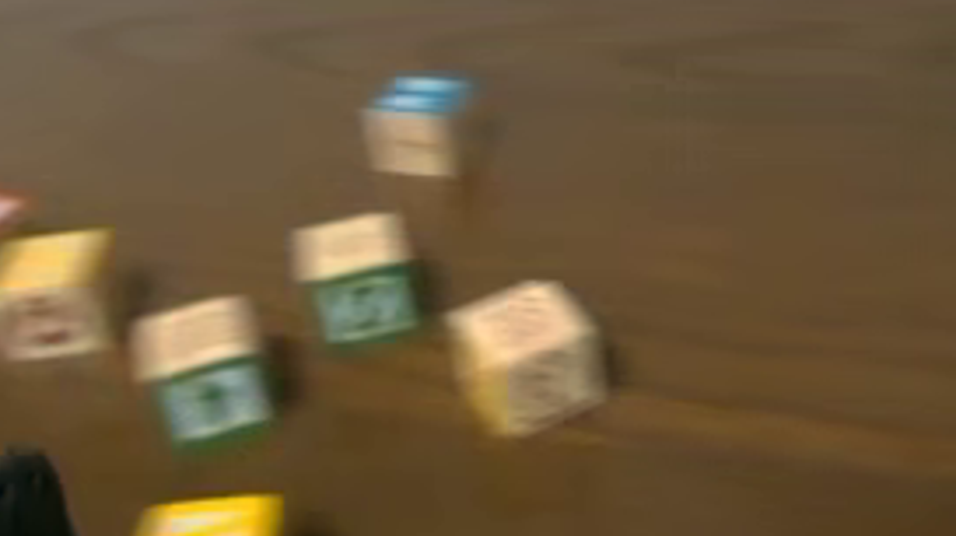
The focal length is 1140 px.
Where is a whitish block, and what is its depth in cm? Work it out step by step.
Location: (530, 362)
Edges: (502, 291), (554, 421)
Apparent span = √((554 - 502)² + (421 - 291)²) = 140 px
Real span ≈ 4.1 cm
Depth = focal length · real span / apparent span = 1140 · 4.1 / 140 = 33.4 cm
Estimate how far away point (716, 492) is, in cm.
31.3
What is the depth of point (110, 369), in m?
0.375
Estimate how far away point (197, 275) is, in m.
0.416
